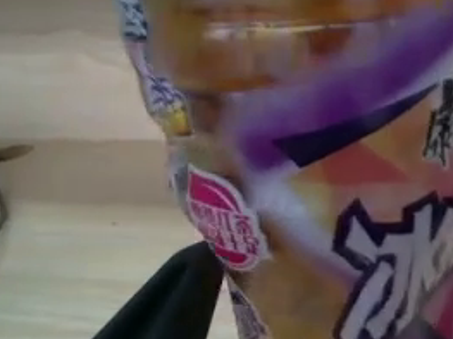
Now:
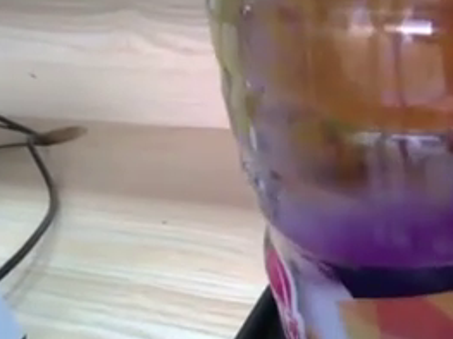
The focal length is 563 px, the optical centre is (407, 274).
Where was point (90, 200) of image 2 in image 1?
[39, 208]
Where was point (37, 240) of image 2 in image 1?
out of view
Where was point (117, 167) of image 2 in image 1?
[67, 178]
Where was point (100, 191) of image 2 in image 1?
[50, 200]
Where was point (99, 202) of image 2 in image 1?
[48, 209]
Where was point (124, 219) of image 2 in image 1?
[74, 223]
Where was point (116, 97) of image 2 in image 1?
[64, 114]
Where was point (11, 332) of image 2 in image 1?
out of view
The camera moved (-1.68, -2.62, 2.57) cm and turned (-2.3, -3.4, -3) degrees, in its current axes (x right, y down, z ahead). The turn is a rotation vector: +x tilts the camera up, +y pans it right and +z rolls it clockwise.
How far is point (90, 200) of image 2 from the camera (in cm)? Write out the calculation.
Match in image 1: (39, 208)
Lens distortion: small
Without the rotation = (39, 208) rotated by (2.3, 3.4, 3) degrees = (87, 170)
Disparity in y = 170 - 200 = -30 px
Pixels from centre = 170 - 274 = -104 px
Depth = (focal length * move down - pixels from centre * move ahead) / disparity = (563 * (-2.62) - (-104) * 2.57) / (-30) = (-1475.06 - (-267.28)) / (-30) = -1207.78 / (-30) = 40.3 cm
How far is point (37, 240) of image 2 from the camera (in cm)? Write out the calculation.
Match in image 1: out of view, so can't triangulate
Depth by eye ~ 36.2 cm
